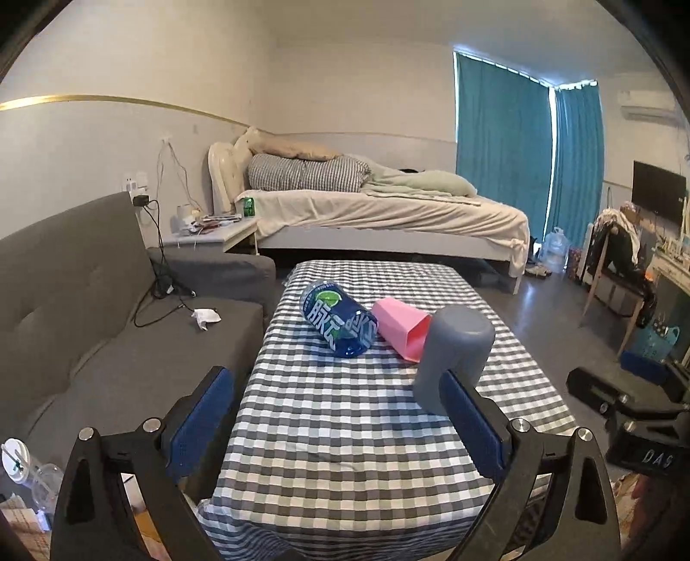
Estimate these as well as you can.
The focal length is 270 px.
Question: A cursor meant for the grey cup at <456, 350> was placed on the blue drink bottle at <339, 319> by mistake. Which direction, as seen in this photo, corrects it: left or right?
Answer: Right.

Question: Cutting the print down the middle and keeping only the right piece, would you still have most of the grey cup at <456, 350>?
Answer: Yes.

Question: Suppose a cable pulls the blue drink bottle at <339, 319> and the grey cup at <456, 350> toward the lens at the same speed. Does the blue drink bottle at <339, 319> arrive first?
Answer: No.

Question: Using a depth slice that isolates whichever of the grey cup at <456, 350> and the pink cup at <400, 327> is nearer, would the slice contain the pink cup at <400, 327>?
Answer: No.

